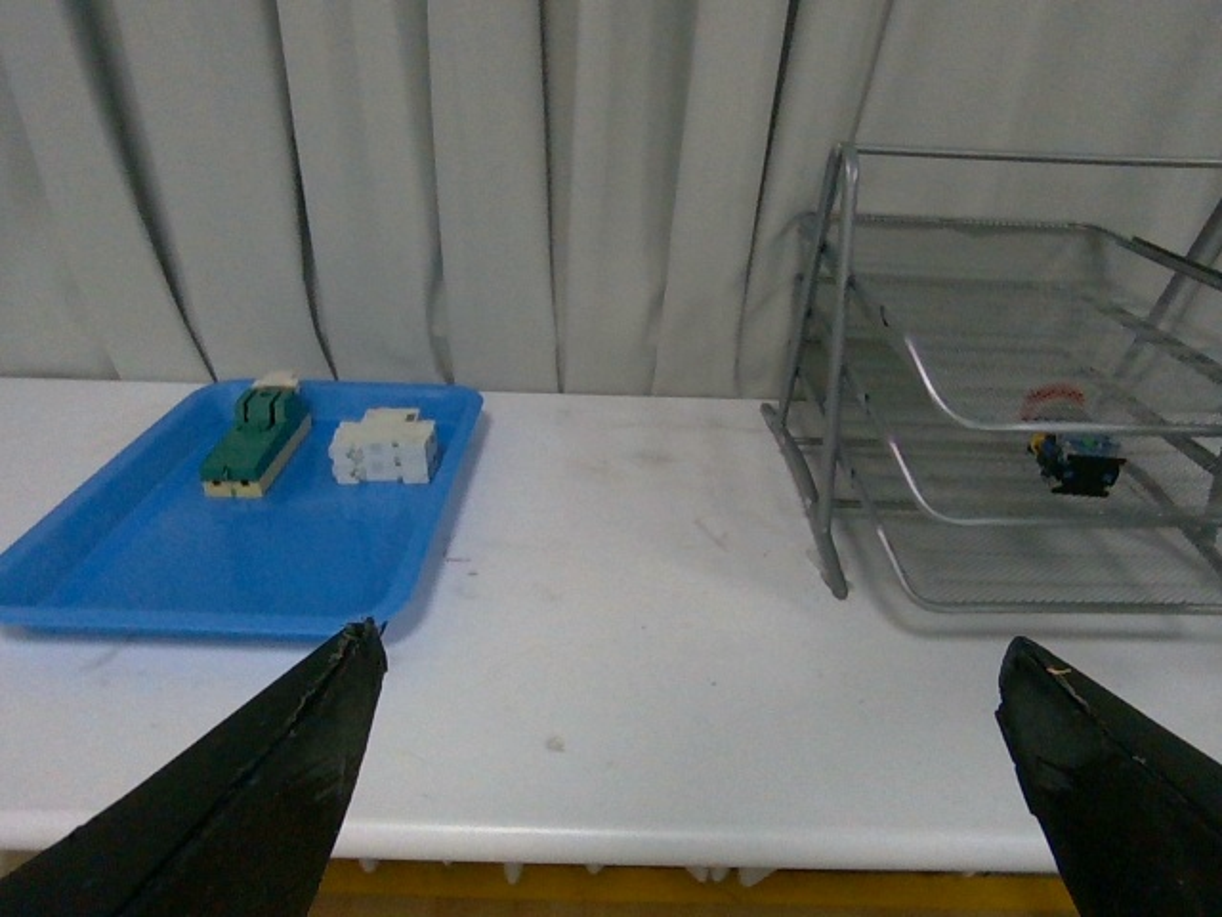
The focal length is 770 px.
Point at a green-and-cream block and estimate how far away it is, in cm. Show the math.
Location: (254, 436)
Endpoints: (231, 427), (290, 460)
Size in pixels = √((290 − 231)² + (460 − 427)²) = 68 px
Real size ≈ 5.4 cm
Depth = focal length × real size ÷ size in pixels = 770 × 5.4 ÷ 68 = 61.1 cm
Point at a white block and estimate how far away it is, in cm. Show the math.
Location: (386, 449)
Endpoints: (331, 446), (436, 446)
Size in pixels = 436 − 331 = 105 px
Real size ≈ 8.3 cm
Depth = focal length × real size ÷ size in pixels = 770 × 8.3 ÷ 105 = 60.9 cm
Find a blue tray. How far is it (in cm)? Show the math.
Location: (174, 554)
Endpoints: (61, 503), (445, 514)
Size in pixels = √((445 − 61)² + (514 − 503)²) = 384 px
Real size ≈ 27.4 cm
Depth = focal length × real size ÷ size in pixels = 770 × 27.4 ÷ 384 = 54.9 cm
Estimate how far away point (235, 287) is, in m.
0.710
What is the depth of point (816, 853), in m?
0.363
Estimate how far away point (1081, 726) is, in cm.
8.2
